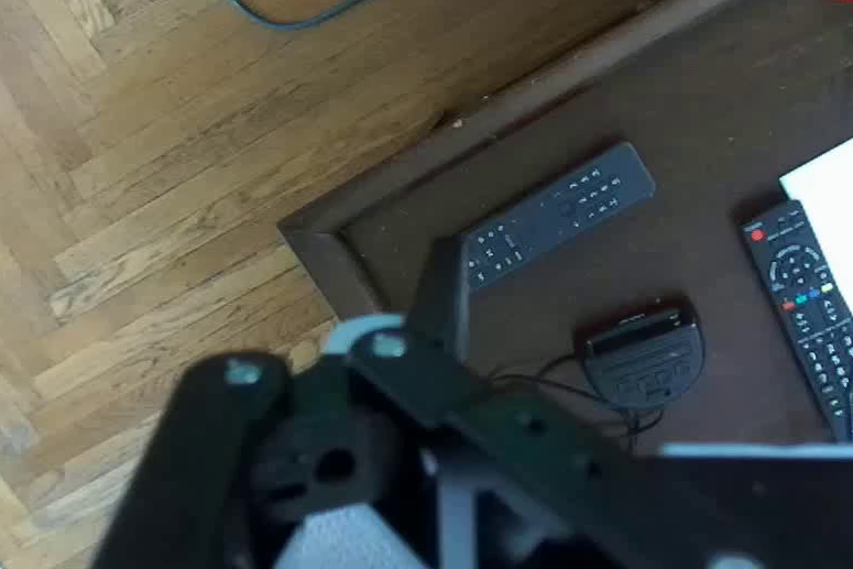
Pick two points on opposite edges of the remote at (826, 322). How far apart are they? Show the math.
Real size ~ 5.1 cm
Endpoints: (789, 340), (849, 312)
Size in pixels = sqrt((849 - 789)**2 + (340 - 312)**2) = 66 px
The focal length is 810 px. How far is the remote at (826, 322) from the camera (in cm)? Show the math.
Depth = focal length * real size / size in pixels = 810 * 5.1 / 66 = 62.6 cm
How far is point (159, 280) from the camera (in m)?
1.369
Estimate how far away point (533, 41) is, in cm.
127.2
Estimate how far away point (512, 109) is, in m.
0.602
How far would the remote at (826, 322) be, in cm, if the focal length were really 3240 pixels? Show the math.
Depth = focal length * real size / size in pixels = 3240 * 5.1 / 66 = 250.4 cm
